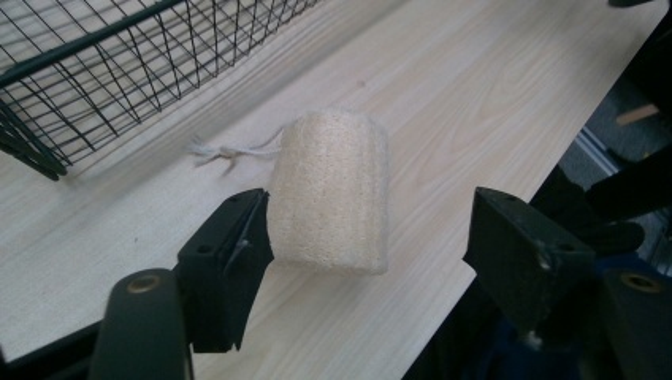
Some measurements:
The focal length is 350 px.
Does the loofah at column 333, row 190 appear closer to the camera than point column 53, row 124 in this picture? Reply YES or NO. YES
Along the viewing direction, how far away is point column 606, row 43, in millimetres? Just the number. 344
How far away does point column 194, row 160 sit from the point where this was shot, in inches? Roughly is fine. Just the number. 8
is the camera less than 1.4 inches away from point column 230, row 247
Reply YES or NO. NO
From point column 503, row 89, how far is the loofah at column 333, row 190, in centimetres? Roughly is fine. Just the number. 21
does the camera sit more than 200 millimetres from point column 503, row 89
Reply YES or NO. YES
